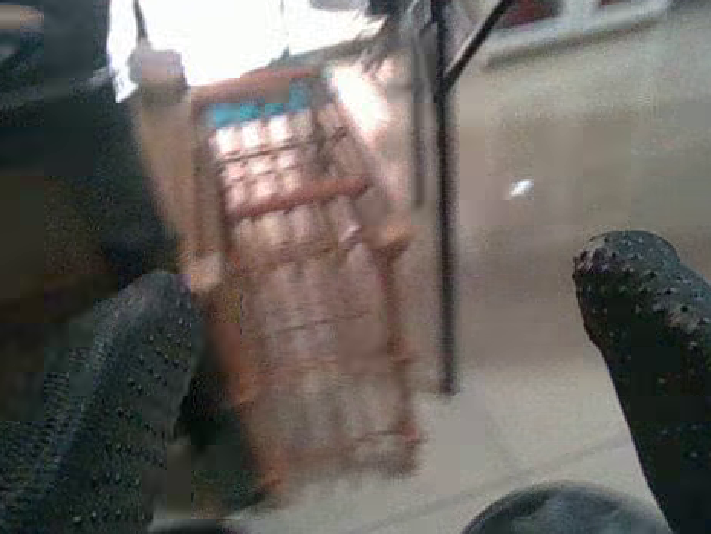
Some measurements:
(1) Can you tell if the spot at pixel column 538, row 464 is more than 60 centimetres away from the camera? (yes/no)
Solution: yes
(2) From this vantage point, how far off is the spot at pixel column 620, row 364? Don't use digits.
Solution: nine centimetres
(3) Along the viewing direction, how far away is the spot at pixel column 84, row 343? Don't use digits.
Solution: seven centimetres
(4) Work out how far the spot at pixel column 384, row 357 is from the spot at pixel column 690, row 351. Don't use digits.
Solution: seventy-four centimetres
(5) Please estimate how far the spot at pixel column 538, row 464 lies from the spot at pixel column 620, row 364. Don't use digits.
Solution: eighty-nine centimetres
